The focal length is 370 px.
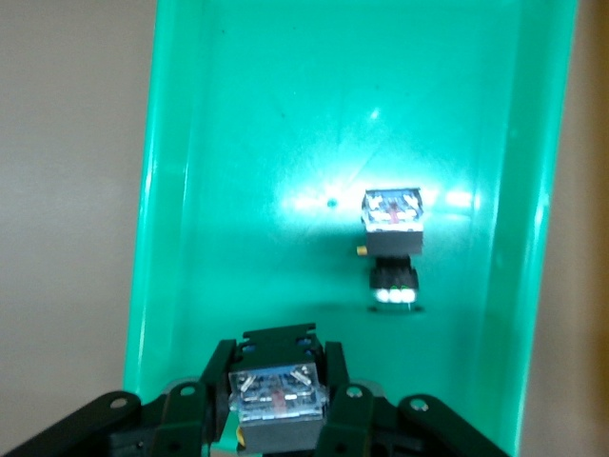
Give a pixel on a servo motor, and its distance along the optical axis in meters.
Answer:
(393, 239), 0.215 meters

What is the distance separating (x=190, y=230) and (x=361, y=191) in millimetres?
123

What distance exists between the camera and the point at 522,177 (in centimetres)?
22.0

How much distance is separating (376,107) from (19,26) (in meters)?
0.279

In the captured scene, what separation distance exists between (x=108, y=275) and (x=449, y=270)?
0.803 ft

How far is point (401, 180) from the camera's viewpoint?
0.242m

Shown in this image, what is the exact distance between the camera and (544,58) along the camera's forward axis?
8.35 inches

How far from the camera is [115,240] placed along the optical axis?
273 mm

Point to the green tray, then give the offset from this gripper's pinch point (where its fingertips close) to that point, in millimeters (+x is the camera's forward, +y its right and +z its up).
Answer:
[237,143], offset (93, -38, 120)

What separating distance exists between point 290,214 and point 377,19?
0.464 feet

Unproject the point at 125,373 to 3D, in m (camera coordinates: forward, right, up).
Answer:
(0.247, -0.123, -0.097)

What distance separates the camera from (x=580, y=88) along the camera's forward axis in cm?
22.7

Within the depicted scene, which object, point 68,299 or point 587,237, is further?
point 68,299

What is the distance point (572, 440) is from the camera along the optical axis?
23.0 cm

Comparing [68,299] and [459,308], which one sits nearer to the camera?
[459,308]

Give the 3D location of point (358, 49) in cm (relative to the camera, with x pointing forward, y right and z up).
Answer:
(24.4, 3.4, 12.0)

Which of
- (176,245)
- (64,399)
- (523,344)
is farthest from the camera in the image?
(64,399)

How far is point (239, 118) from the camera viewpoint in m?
0.256

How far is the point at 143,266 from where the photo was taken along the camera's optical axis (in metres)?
0.240
